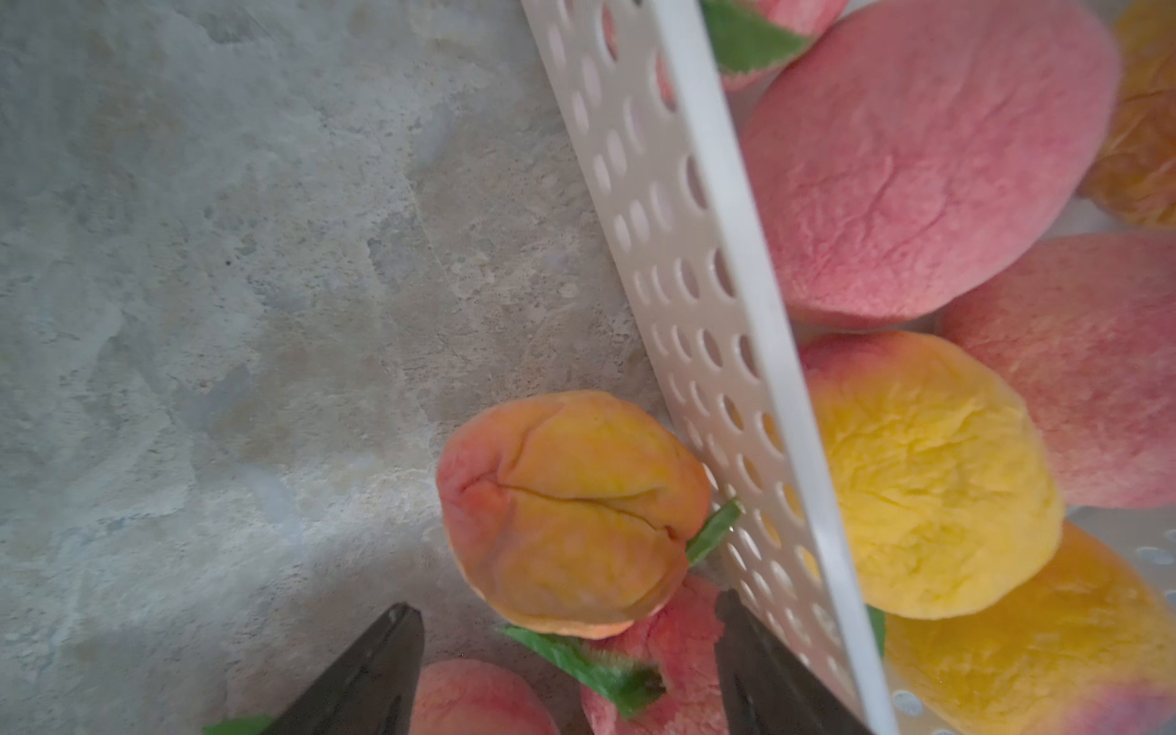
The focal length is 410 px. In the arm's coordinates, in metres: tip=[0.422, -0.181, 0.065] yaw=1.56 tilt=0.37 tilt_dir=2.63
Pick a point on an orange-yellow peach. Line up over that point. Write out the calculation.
Orange-yellow peach: pixel (573, 491)
Spot straight below the gripper: (574, 614)
Error right in the picture ≈ 0.000 m
Error up in the picture ≈ 0.027 m
Picture right, in the arm's axes = (cos(yaw), sin(yaw)) = (cos(1.56), sin(1.56)) = (0.011, 1.000)
Picture up, in the arm's axes = (-sin(yaw), cos(yaw)) = (-1.000, 0.011)
Move = error right * picture right + error up * picture up = 0.000 * (0.011, 1.000) + 0.027 * (-1.000, 0.011) = (-0.027, 0.000) m
Goal = tip + move = (0.422, -0.181) + (-0.027, 0.000) = (0.395, -0.181) m
Distance to move = sqrt((-0.027)^2 + 0.000^2) = 0.027 m
Lined up before moving (within 0.02 m)? 0.027 >= 0.02, so no
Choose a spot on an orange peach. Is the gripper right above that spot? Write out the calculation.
Orange peach: pixel (471, 697)
Spot straight below the gripper: (574, 614)
Error right in the picture ≈ -0.027 m
Error up in the picture ≈ -0.036 m
Picture right, in the arm's axes = (cos(yaw), sin(yaw)) = (cos(1.56), sin(1.56)) = (0.011, 1.000)
Picture up, in the arm's axes = (-sin(yaw), cos(yaw)) = (-1.000, 0.011)
Move = error right * picture right + error up * picture up = -0.027 * (0.011, 1.000) + (-0.036) * (-1.000, 0.011) = (0.036, -0.027) m
Goal = tip + move = (0.422, -0.181) + (0.036, -0.027) = (0.458, -0.208) m
Distance to move = sqrt(0.036^2 + (-0.027)^2) = 0.045 m
Lined up (within 0.02 m)? 0.045 >= 0.02, so no
